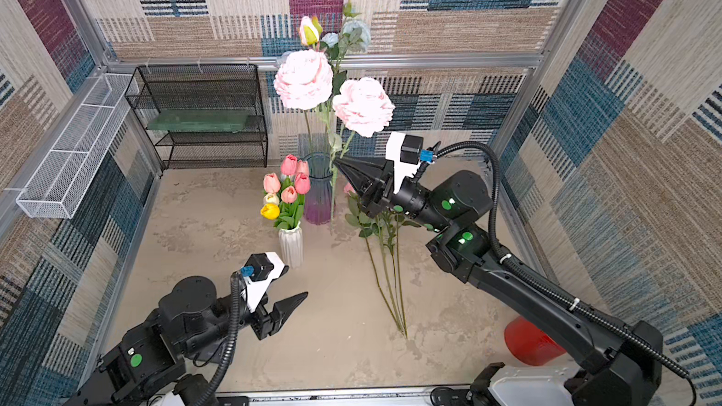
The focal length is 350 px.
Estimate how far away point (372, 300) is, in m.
0.915
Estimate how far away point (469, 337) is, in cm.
85.5
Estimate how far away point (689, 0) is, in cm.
60.4
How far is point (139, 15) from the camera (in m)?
0.866
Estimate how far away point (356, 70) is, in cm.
100.7
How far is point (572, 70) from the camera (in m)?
0.883
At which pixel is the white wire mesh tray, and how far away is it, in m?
(64, 178), 0.731 m
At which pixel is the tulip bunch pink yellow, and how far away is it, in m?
(284, 194), 0.733 m
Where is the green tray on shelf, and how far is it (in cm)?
(181, 120), 99.4 cm
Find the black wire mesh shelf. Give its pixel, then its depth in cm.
(196, 115), 110.3 cm
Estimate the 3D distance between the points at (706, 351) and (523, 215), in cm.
55.1
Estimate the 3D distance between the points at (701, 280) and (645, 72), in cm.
39.8
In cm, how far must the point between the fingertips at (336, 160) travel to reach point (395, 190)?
10.9
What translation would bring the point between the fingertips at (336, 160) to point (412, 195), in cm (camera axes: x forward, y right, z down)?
-2.6, 11.8, 5.8
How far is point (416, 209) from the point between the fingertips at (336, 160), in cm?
15.1
